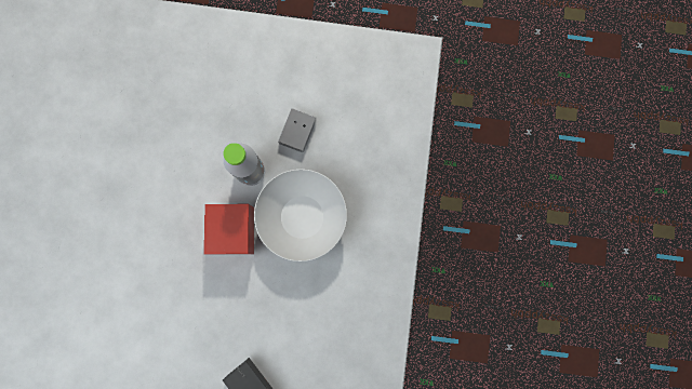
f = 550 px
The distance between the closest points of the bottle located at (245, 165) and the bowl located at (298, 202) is 2.0 cm.
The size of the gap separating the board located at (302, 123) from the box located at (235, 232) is 11.6 cm.
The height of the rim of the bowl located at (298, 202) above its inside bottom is 5.2 cm.
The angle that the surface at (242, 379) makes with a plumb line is 90 degrees.
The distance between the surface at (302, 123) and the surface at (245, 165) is 16.0 cm.
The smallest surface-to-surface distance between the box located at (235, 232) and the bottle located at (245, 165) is 3.7 cm.
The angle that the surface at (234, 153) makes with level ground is 0 degrees.
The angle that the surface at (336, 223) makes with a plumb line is 34 degrees.
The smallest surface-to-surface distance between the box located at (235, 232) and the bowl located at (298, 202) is 0.8 cm.
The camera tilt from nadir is 7 degrees.
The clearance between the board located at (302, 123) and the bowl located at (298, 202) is 5.0 cm.
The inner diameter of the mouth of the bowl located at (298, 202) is 14.2 cm.
